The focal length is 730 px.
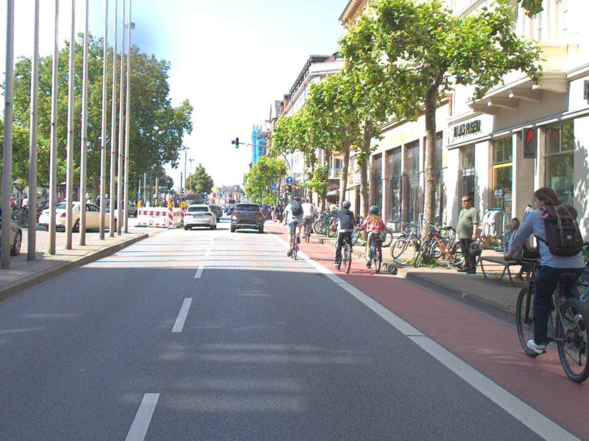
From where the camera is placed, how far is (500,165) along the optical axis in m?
26.4

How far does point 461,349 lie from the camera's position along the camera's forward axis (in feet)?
26.8

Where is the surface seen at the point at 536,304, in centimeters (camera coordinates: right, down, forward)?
(256, 85, 785)

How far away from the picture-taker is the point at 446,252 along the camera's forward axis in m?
17.9

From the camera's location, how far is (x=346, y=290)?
1342cm

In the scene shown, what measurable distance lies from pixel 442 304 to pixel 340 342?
4.02 metres

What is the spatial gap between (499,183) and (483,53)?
1175 centimetres

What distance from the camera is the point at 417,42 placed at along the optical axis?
18.4 meters

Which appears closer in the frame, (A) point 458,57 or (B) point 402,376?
(B) point 402,376

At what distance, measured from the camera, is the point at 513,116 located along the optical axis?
82.1 ft

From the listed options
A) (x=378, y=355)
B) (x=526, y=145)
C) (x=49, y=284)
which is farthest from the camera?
(x=526, y=145)

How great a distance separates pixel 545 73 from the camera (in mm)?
20859

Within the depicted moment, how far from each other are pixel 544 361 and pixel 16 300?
316 inches

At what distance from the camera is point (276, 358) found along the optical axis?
739 cm

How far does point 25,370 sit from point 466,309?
700 centimetres

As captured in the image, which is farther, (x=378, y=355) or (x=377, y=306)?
(x=377, y=306)

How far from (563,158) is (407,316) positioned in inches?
567

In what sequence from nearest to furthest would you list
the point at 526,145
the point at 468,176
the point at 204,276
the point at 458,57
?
the point at 204,276 < the point at 458,57 < the point at 526,145 < the point at 468,176

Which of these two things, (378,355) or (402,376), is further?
(378,355)

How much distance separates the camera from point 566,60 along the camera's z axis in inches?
831

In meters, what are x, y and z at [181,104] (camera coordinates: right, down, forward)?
(-11.74, -11.52, 74.95)

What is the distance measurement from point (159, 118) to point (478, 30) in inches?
2409

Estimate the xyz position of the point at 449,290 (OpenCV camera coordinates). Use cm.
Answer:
(285, 122, 1360)
